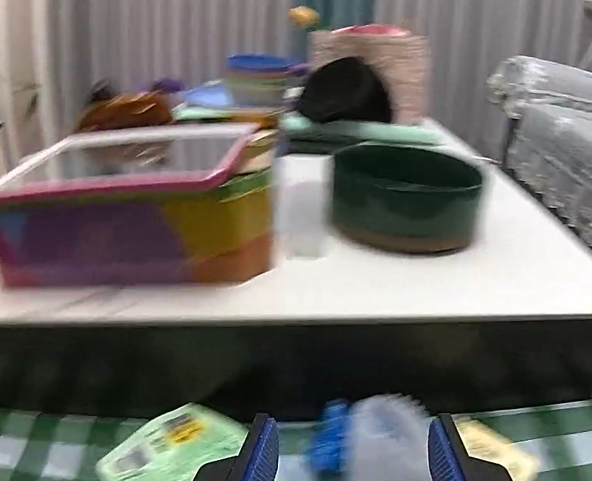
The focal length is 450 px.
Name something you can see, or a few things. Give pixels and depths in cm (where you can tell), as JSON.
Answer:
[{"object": "green packet", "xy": [178, 457], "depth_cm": 26.2}, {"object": "blue crumpled wrapper", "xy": [327, 449], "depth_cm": 27.0}, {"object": "yellow packet", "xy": [494, 457]}, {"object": "clear plastic cup", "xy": [388, 479]}]

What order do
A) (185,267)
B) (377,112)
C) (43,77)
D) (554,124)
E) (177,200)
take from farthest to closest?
(43,77) > (554,124) > (377,112) > (185,267) > (177,200)

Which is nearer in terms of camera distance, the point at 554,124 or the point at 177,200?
the point at 177,200

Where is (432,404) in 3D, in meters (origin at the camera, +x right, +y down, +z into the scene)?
(0.102, 0.123, 0.310)

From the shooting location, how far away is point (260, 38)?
1929 mm

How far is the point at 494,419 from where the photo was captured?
305 mm

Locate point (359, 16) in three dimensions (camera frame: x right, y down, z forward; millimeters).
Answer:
(254, -1031, 1835)

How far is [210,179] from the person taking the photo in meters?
0.27

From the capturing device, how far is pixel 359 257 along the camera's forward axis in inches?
13.61

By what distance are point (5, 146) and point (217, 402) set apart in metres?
1.69

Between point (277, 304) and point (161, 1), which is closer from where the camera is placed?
point (277, 304)

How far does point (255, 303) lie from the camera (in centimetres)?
29.0

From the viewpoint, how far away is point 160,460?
0.26m

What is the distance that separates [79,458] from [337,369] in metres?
0.21

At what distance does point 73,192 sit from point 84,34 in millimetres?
2106

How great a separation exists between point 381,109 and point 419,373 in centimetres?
47.7

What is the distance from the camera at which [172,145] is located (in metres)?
0.37

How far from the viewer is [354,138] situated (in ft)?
2.20
